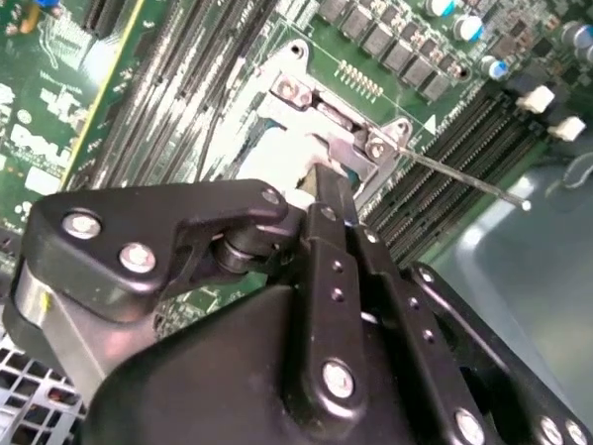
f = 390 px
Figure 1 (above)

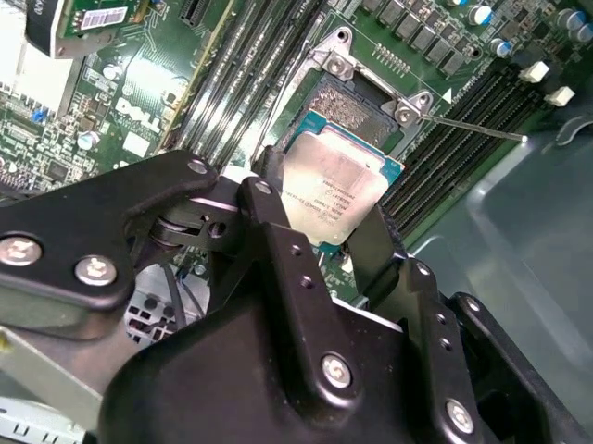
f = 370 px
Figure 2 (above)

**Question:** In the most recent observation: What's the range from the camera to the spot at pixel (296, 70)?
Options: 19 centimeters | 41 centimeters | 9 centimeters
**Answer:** 19 centimeters

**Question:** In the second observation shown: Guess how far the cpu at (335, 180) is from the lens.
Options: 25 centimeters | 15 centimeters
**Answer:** 15 centimeters

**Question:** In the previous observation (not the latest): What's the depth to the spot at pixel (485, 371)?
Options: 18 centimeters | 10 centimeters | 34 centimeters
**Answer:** 10 centimeters

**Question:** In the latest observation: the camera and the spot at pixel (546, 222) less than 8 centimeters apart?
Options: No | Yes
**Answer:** No

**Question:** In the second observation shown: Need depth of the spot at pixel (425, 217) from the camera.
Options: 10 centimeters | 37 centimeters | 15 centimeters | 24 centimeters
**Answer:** 24 centimeters

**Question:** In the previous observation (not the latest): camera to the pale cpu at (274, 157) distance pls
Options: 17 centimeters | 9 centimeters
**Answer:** 17 centimeters

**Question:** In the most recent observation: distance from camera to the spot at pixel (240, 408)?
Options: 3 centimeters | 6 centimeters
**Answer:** 6 centimeters

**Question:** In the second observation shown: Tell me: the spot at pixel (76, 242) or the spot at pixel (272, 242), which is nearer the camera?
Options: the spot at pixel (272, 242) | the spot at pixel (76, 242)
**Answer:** the spot at pixel (76, 242)

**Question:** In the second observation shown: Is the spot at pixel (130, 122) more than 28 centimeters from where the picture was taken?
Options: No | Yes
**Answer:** No

